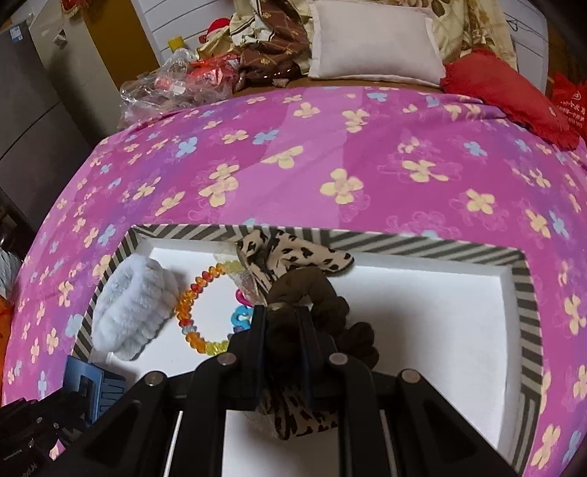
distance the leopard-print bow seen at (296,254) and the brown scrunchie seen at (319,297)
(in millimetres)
35 mm.
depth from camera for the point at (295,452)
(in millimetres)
96 mm.
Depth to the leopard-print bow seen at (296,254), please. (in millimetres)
150 mm.
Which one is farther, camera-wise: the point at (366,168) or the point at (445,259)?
The point at (366,168).
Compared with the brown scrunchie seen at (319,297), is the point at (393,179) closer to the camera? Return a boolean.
False
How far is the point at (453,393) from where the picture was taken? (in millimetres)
97 mm.
